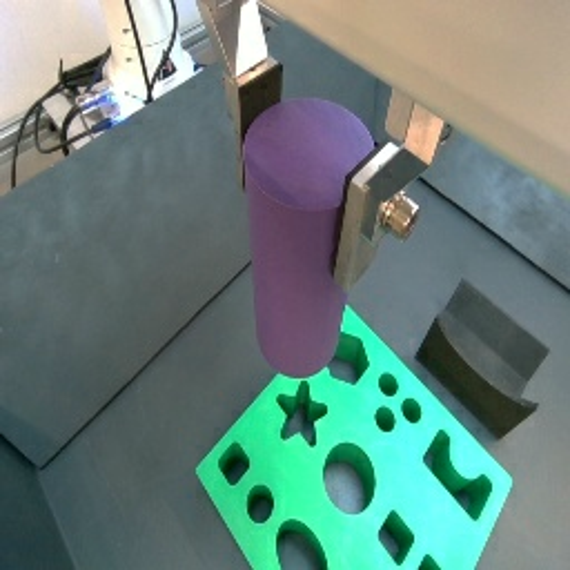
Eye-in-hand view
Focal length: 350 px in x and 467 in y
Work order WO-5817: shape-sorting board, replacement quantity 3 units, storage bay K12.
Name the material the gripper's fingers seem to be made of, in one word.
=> metal
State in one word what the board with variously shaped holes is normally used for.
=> sorting
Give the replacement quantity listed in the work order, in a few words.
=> 3 units
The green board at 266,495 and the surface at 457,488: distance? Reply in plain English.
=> The surface at 457,488 lies at a distance from the green board at 266,495 of about 0.208 metres.
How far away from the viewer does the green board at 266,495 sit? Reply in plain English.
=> In this image, the depth of the green board at 266,495 is roughly 0.369 metres.
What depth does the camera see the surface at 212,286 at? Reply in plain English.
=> The surface at 212,286 lies at roughly 0.504 metres from the camera.
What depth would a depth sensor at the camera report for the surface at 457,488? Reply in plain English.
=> The z-distance from the camera to the surface at 457,488 is 0.375 metres.
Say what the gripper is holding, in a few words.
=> a purple cylinder
